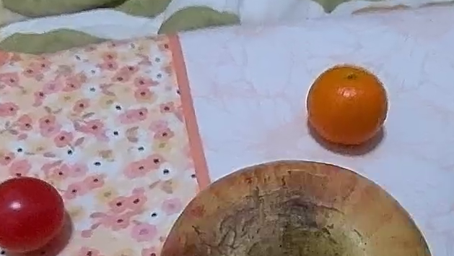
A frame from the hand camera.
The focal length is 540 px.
if the fingers only open to 0.7 inches, is the small orange fruit at 344,99 too wide for them? Write 1 for yes and 0 for no.
Answer:
1
Keeping the small orange fruit at 344,99 where it is, which way must the red cherry tomato at 24,207 be moved to reach it, right or left?
Answer:
Right.
vertically in the picture, does the red cherry tomato at 24,207 go down or up to reach the small orange fruit at 344,99?
Answer:
Up.
